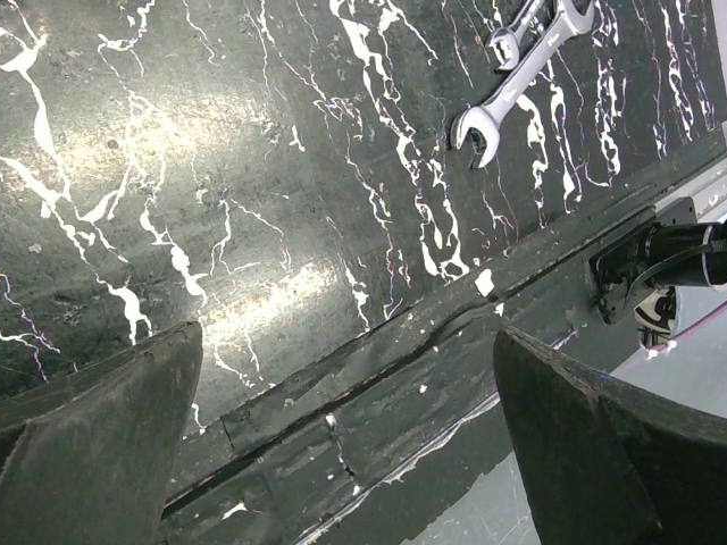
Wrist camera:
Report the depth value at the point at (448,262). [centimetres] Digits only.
36.9
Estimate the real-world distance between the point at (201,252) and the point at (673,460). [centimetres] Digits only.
24.4
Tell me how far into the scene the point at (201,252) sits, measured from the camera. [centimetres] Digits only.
27.0
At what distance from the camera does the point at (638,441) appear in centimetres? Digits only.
7.6
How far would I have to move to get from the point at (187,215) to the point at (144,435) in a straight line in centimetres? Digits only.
17.7
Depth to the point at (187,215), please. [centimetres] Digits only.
26.5
